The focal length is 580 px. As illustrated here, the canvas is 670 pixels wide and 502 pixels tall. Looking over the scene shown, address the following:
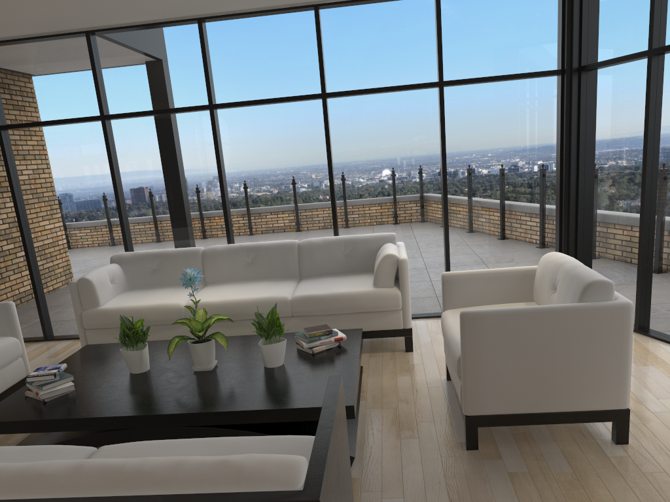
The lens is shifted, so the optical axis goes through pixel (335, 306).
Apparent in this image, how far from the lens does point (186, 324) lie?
3.44m

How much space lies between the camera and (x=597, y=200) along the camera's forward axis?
4.74 m

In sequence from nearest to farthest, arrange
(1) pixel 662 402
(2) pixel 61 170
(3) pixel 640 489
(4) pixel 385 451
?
(3) pixel 640 489, (4) pixel 385 451, (1) pixel 662 402, (2) pixel 61 170

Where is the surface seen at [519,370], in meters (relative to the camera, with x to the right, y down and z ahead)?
(0.92, 0.32, 2.86)

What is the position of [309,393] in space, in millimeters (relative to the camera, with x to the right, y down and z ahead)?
(-135, 457, 3012)

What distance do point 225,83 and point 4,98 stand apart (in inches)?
79.5

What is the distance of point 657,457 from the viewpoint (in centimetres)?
279

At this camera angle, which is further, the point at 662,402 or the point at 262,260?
the point at 262,260

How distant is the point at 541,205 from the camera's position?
16.6ft

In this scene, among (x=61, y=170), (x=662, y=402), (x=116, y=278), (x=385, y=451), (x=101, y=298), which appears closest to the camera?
(x=385, y=451)

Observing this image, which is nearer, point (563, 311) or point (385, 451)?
point (563, 311)

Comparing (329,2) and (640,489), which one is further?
(329,2)

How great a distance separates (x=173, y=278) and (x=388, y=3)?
2930 millimetres

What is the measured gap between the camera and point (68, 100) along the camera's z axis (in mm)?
5135

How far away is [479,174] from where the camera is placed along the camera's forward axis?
5.03m

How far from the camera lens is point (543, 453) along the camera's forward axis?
2.91 metres

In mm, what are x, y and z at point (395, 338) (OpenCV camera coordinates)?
(508, 274, 4853)

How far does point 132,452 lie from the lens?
2204mm

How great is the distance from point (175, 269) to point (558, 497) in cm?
366

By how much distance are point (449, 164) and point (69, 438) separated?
3659mm

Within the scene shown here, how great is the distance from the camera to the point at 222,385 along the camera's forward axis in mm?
3222

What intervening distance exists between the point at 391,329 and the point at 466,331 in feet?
5.42

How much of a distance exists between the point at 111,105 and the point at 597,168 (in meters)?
4.19
